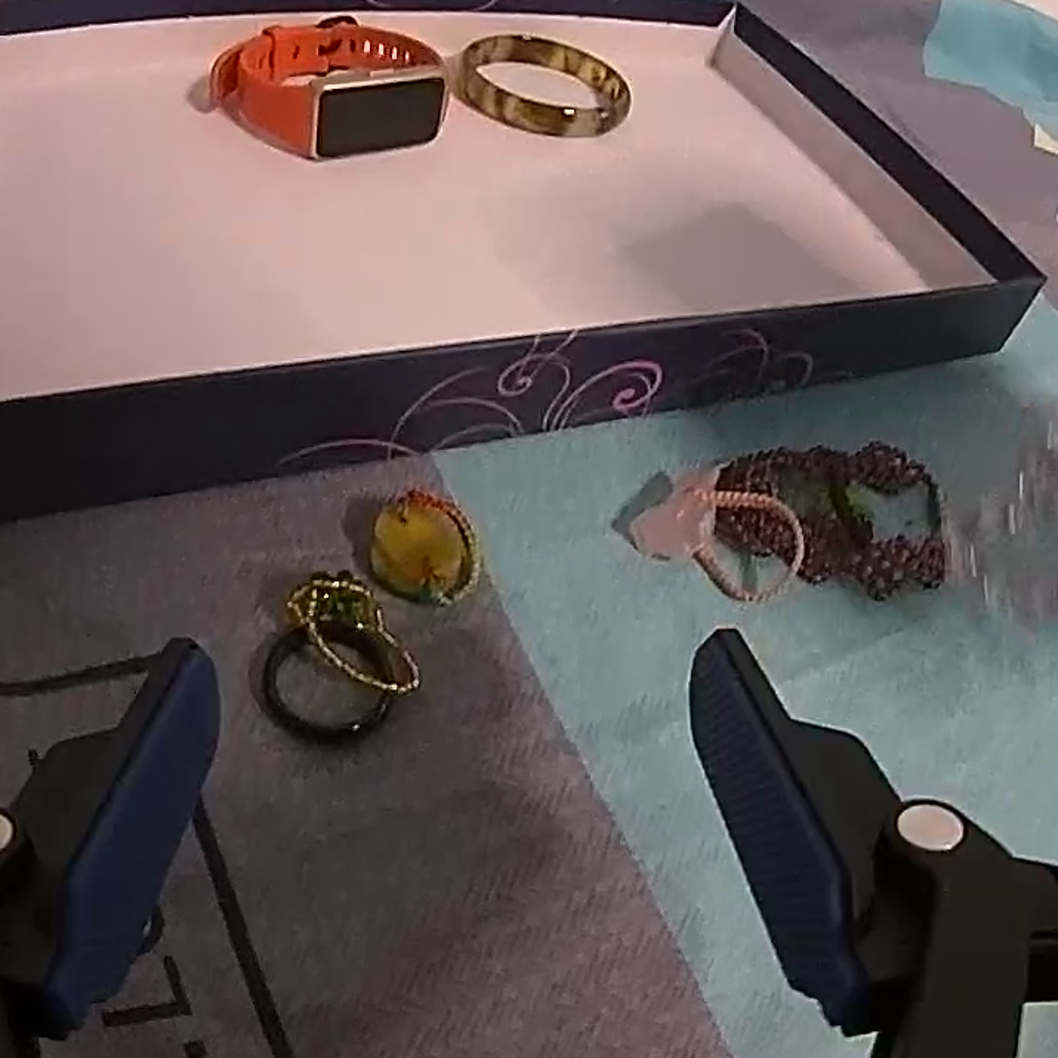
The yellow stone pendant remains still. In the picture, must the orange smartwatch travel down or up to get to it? down
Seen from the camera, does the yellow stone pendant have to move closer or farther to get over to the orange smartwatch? farther
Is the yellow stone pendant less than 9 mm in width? No.
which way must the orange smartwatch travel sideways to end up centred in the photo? right
